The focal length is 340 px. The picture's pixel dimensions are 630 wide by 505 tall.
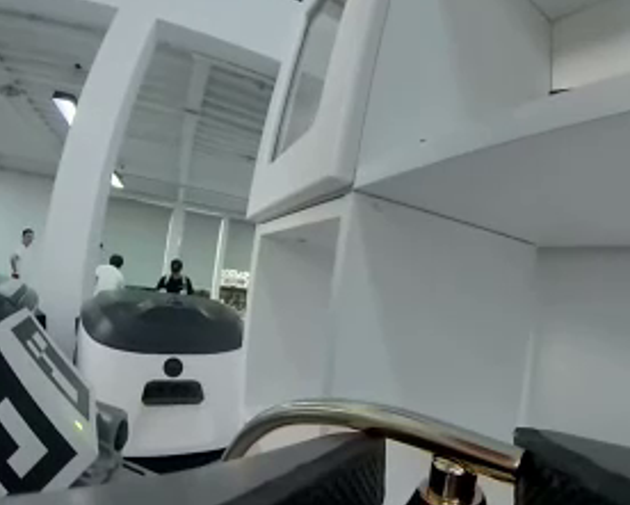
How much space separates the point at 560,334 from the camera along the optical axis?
0.934 ft

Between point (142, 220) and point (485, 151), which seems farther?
point (142, 220)

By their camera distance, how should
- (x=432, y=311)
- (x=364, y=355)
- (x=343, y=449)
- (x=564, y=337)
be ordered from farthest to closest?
(x=564, y=337)
(x=432, y=311)
(x=364, y=355)
(x=343, y=449)

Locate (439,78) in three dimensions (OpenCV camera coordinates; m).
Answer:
(0.095, -0.149, 0.261)

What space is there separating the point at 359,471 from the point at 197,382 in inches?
39.71

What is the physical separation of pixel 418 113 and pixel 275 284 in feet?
1.00

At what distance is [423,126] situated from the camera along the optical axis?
10.03 inches

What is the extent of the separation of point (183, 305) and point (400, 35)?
95.6cm

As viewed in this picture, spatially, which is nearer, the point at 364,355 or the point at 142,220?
the point at 364,355

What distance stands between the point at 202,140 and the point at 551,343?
3.66 metres

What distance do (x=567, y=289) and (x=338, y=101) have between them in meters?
0.28

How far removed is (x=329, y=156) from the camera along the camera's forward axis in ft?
0.79

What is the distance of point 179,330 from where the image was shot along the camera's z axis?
3.251 ft

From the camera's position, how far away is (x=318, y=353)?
503mm

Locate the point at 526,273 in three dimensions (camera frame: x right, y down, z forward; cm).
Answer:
(20.6, 2.0, 29.8)

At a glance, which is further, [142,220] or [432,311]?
[142,220]

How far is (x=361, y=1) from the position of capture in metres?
0.26

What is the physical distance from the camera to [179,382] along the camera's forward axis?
964 millimetres

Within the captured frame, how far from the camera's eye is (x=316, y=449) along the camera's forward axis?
8.5 cm

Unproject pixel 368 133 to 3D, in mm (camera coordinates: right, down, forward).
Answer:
(34, -83, 237)

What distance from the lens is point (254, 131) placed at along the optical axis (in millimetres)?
3176

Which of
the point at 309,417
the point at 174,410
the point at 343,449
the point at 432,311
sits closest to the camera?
the point at 343,449
